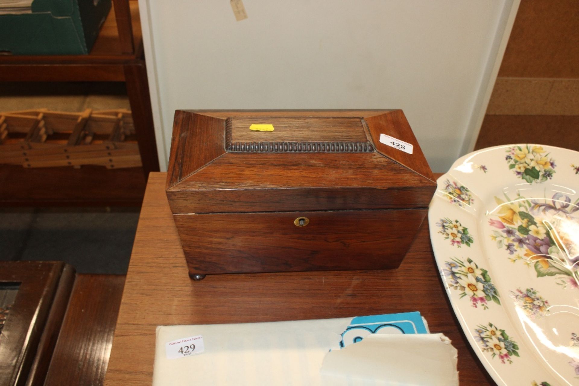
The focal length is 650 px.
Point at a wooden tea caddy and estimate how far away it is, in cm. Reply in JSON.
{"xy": [296, 191], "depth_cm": 69.5}
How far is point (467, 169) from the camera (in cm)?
84.1
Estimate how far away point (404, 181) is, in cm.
70.9
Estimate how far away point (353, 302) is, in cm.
78.6
